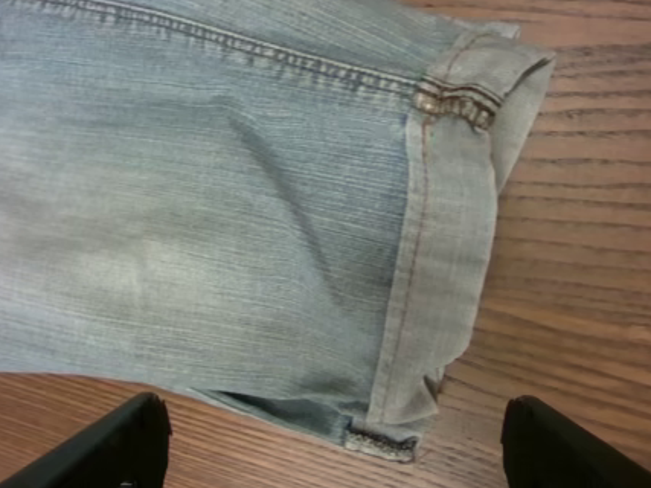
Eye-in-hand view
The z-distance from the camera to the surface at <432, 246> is 21.4 cm.
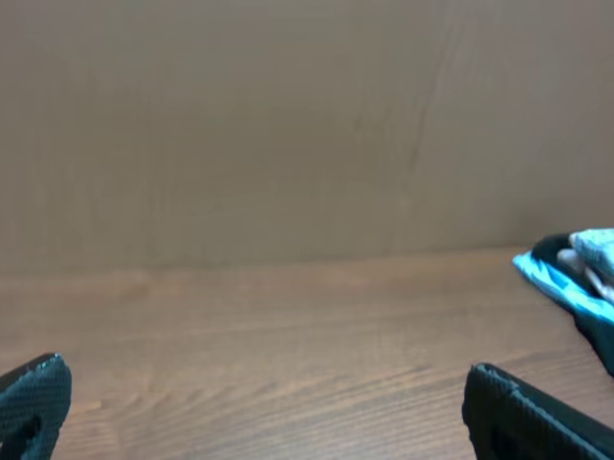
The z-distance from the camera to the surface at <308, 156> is 60.4 cm.
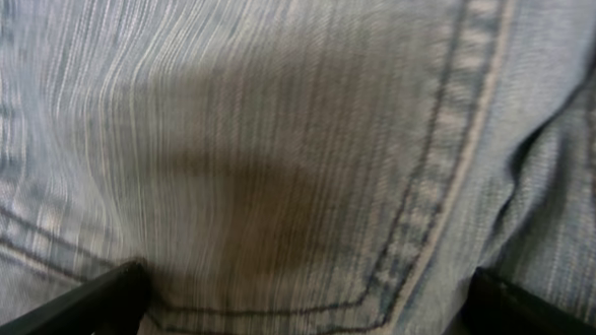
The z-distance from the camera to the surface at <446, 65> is 8.8 cm.
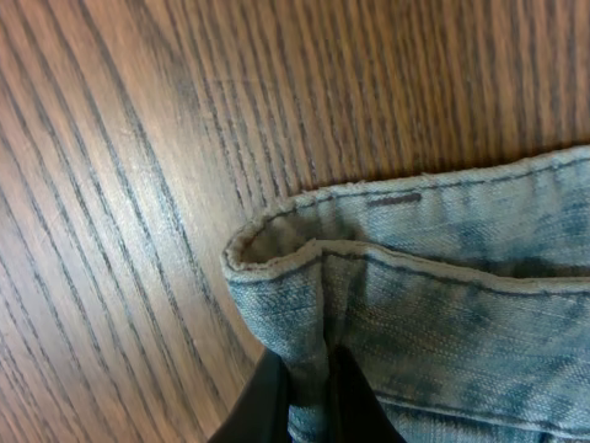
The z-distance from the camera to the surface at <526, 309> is 8.4 cm.
